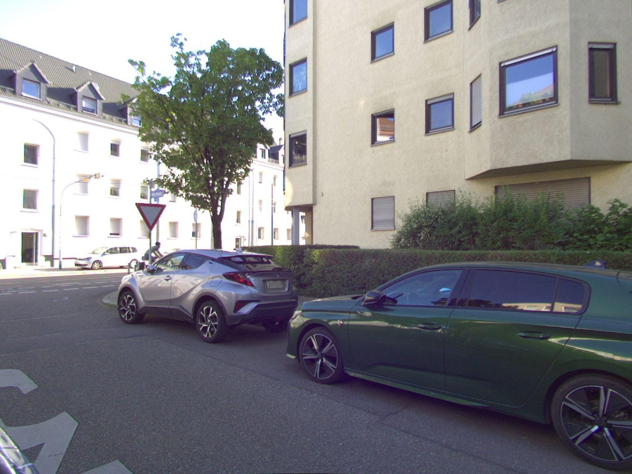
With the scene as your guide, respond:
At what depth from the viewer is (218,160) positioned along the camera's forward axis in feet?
54.7

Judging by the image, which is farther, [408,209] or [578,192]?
[408,209]

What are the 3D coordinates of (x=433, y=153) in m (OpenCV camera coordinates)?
(3.42, -2.38, 11.56)

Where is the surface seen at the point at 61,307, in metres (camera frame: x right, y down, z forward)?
(-6.41, 1.74, 9.75)

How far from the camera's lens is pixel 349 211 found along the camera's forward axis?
44.4 ft

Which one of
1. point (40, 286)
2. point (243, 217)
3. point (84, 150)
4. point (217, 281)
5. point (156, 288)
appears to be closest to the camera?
point (217, 281)

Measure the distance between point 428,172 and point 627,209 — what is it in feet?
15.5

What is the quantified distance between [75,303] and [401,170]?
33.4ft

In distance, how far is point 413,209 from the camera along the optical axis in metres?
11.9

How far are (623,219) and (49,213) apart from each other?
31.1 m

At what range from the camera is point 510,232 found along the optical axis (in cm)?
842

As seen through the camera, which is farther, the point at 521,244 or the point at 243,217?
the point at 243,217

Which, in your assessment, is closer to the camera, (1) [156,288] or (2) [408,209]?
(1) [156,288]

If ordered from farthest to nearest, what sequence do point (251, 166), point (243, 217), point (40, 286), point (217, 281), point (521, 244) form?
point (243, 217) > point (251, 166) > point (40, 286) > point (521, 244) > point (217, 281)

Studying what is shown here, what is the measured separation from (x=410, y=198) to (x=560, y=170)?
3.88 metres

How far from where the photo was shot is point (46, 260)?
2677 cm

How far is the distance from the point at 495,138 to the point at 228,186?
11.6 m

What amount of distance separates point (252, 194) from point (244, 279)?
124 ft

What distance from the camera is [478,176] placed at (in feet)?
34.3

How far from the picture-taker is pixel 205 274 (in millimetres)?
6601

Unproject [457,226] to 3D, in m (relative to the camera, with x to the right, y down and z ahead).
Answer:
(3.34, -0.24, 9.44)

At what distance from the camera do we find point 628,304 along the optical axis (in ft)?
9.70

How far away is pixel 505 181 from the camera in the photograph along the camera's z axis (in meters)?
10.3
